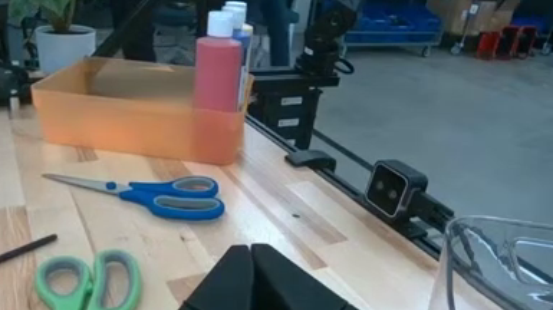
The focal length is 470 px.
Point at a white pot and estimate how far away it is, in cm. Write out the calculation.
Location: (63, 48)
Endpoints: (37, 50), (95, 41)
Size in pixels = sqrt((95 - 37)**2 + (50 - 41)**2) = 59 px
Physical size ~ 9.3 cm
Depth = focal length * physical size / size in pixels = 470 * 9.3 / 59 = 74.1 cm
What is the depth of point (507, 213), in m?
2.140
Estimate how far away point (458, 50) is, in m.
5.204
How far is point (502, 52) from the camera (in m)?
4.991
